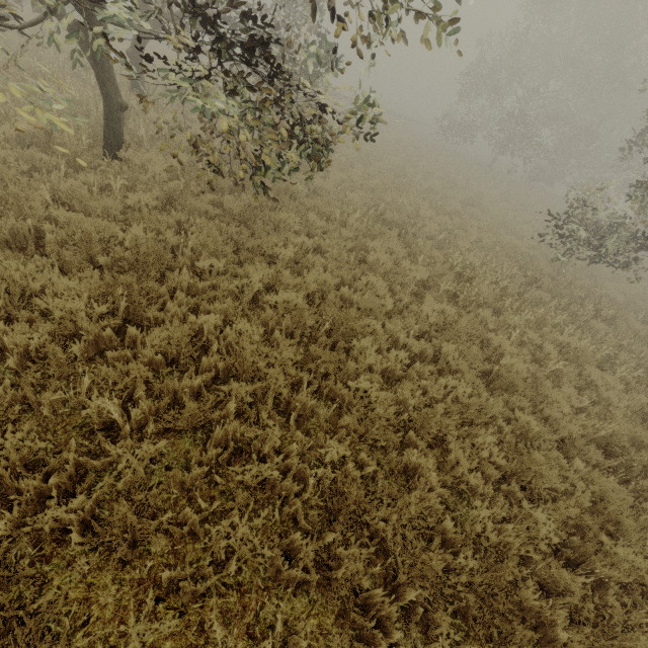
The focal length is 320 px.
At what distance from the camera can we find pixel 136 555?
110 inches

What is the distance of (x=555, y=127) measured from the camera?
2614cm

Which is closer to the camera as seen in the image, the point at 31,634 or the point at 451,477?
the point at 31,634

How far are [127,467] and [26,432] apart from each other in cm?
113

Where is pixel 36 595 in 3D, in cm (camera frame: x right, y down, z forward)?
(-216, 204, 244)

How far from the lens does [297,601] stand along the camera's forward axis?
9.55 ft

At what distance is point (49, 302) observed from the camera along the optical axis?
148 inches

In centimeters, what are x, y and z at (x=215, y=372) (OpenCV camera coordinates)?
(-147, 65, 437)

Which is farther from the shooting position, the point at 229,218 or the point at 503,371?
the point at 229,218

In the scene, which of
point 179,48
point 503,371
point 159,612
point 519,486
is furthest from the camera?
point 503,371

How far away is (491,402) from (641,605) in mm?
2727

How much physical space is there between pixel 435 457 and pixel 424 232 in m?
7.94

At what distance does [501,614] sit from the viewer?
3.39 metres

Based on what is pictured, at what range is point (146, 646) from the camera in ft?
7.97

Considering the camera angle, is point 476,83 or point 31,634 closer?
point 31,634

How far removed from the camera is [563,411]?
226 inches

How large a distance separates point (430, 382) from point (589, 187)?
348 inches

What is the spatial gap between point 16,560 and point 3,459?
3.03 feet

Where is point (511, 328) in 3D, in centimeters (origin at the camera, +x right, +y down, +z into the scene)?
(426, 10, 735)

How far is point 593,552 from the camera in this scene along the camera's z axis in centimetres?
383

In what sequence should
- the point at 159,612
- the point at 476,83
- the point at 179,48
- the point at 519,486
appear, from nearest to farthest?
the point at 159,612
the point at 179,48
the point at 519,486
the point at 476,83

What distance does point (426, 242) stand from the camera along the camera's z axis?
9.33 meters
